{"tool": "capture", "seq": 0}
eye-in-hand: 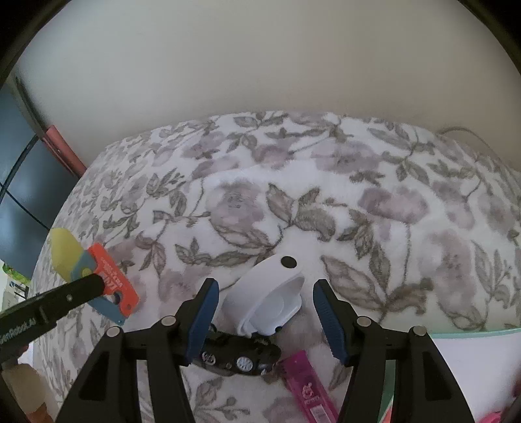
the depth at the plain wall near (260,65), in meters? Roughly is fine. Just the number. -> 0.24
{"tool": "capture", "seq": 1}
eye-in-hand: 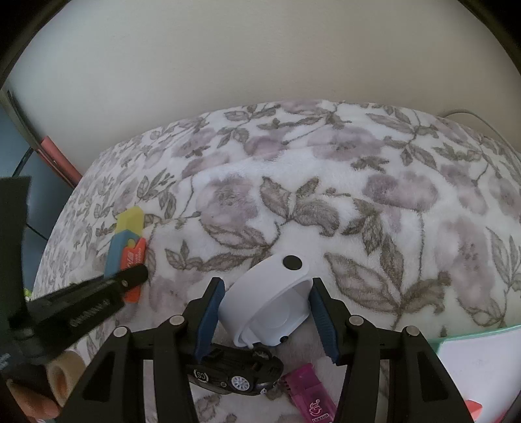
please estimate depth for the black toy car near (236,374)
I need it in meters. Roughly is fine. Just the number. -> 0.08
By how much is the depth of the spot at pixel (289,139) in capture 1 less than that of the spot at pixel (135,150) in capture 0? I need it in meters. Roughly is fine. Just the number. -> 0.18
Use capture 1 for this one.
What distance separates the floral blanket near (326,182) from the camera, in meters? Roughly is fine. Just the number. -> 0.16
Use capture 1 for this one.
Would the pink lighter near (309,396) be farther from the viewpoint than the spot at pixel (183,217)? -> No.
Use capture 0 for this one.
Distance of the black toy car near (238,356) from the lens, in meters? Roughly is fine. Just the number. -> 0.10
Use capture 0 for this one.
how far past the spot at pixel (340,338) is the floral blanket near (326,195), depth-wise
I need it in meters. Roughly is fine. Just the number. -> 0.11
